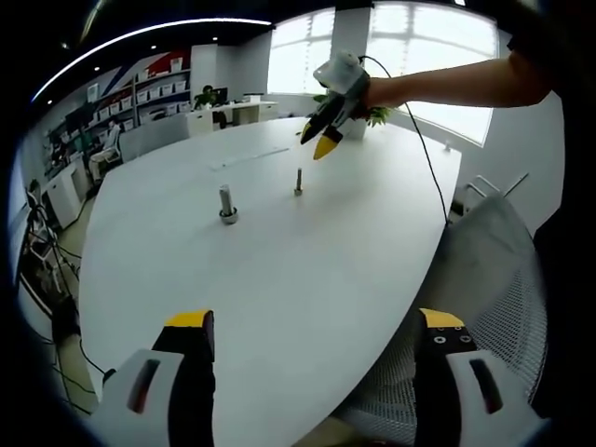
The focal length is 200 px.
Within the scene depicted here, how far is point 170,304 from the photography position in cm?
19.8

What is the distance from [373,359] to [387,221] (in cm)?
27.3

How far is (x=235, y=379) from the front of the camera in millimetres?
146

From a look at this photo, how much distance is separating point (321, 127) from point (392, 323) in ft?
1.15

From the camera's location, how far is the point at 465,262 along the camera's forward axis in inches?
10.34

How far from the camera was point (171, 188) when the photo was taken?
429mm

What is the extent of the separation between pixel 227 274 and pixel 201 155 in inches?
23.30

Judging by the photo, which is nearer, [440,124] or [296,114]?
[440,124]

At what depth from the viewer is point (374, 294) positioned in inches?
9.57

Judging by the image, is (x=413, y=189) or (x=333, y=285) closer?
(x=333, y=285)

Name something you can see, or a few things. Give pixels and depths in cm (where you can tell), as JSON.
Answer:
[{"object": "large upright bolt", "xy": [224, 206], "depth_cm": 31.8}, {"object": "mesh chair", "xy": [484, 262]}, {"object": "small upright bolt", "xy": [298, 182], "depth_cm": 42.2}]

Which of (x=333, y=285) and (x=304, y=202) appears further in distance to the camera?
(x=304, y=202)

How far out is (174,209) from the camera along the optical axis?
0.36m

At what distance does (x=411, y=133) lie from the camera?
153.3 centimetres

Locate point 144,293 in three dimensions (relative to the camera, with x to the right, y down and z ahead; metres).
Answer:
(-0.236, 0.095, 0.199)

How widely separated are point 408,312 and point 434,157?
1.04 m

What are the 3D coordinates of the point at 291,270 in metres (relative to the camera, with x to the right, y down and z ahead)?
(-0.025, 0.059, 0.268)

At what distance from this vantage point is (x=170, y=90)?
2.46m
